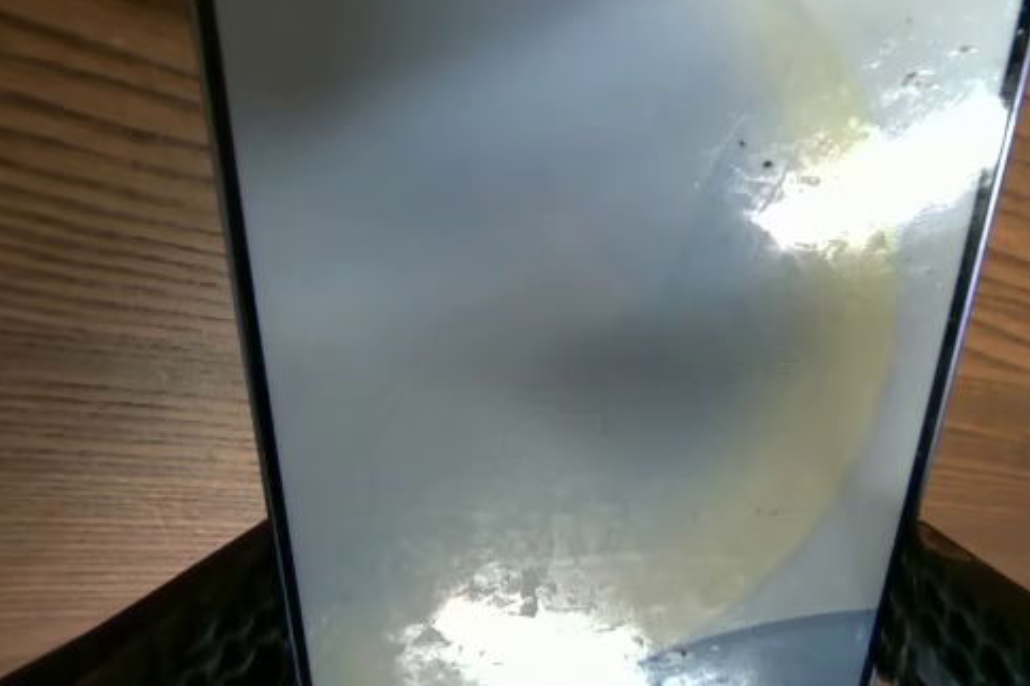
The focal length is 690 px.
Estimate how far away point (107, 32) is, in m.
0.11
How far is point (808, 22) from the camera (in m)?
0.06
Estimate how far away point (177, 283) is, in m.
0.13
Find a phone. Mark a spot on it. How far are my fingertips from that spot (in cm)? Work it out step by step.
Where the fingertips would meet: at (602, 549), depth ~ 9.5 cm
Phone: at (614, 143), depth ~ 6.2 cm
Ahead = object depth - fingertip depth = 6.2 - 9.5 = -3.3 cm
Right of the fingertips ~ 0.1 cm
Down from the fingertips ~ -4.8 cm
Straight-line distance = sqrt(ahead**2 + right**2 + down**2) = sqrt((-3.3)**2 + 0.1**2 + (-4.8)**2) = 5.8 cm
